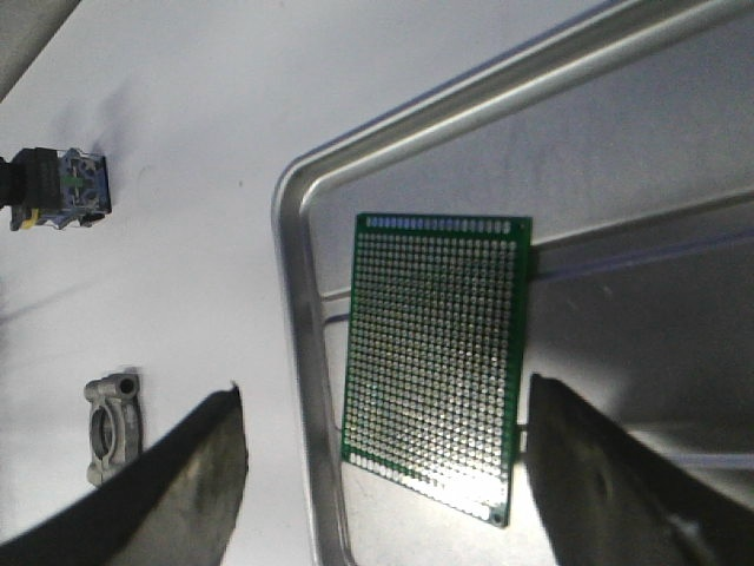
Centering the tool tip on the grey clamp block calls for a sideways translation of 0.13 m to the left.
Looking through the camera, the green circuit board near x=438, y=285 is about 0.16 m away.
In the gripper's forward direction, the gap from the tips to the grey clamp block measures 0.14 m.
